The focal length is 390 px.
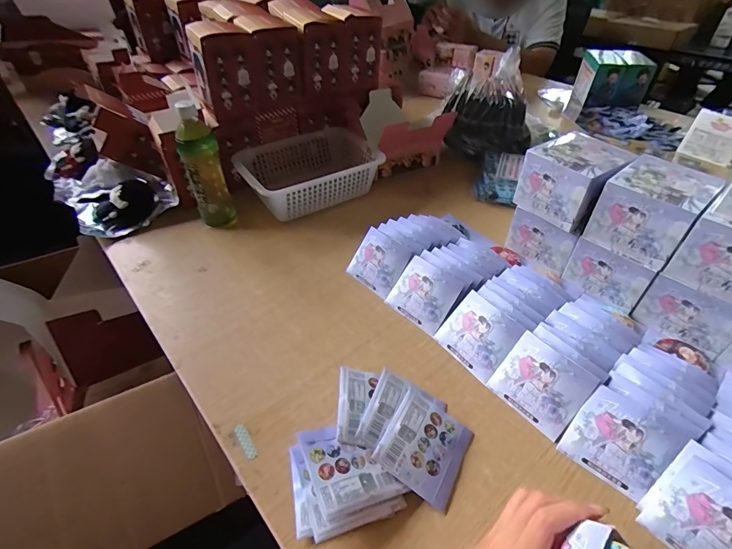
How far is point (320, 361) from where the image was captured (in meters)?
0.502

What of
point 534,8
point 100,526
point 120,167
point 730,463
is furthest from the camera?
point 534,8

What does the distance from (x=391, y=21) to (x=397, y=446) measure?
114.1 centimetres

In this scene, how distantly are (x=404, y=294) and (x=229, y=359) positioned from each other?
10.17 inches

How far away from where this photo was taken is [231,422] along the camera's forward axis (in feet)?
1.470

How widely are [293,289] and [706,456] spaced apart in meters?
0.506

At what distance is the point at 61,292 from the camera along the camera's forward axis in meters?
0.694

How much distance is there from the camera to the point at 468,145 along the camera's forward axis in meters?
0.881

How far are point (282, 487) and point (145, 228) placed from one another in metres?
0.559

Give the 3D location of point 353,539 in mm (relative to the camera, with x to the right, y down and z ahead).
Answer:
(-12, 253, 367)

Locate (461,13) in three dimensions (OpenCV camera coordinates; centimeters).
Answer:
(31.5, -86.2, 127.2)

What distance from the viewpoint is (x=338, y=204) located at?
2.522 ft

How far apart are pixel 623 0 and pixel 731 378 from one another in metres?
2.214

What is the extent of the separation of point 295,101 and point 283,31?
122mm

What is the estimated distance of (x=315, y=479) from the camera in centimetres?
37.2

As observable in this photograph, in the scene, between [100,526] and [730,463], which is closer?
[730,463]

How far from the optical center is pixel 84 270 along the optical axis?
2.277 feet

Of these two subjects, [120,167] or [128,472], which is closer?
[128,472]

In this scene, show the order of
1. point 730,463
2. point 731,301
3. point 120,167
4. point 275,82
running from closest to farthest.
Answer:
point 730,463 < point 731,301 < point 275,82 < point 120,167

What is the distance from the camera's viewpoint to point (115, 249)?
2.334ft

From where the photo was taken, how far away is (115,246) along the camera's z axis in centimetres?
71.4

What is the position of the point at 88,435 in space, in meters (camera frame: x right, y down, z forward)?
(-0.404, 0.234, 0.562)
